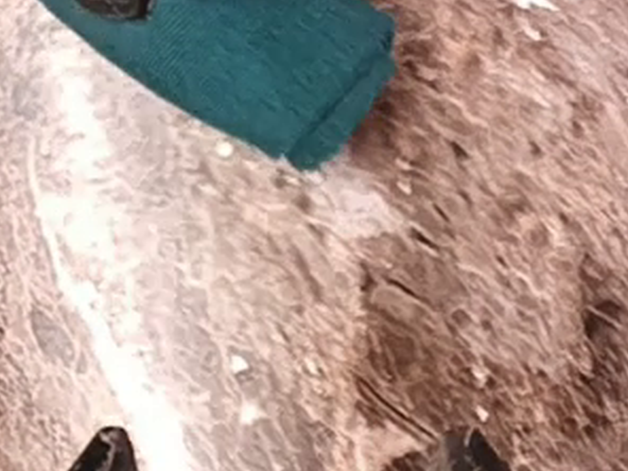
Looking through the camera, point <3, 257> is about 0.161 metres away.
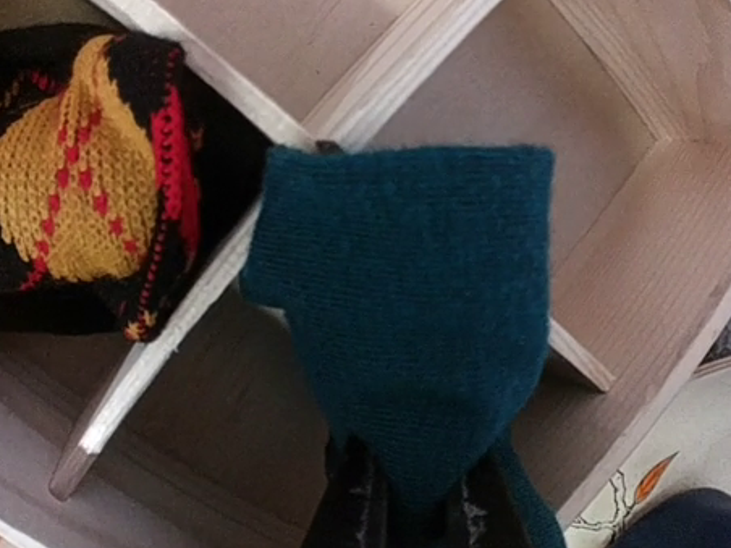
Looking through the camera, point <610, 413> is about 0.104 metres away.
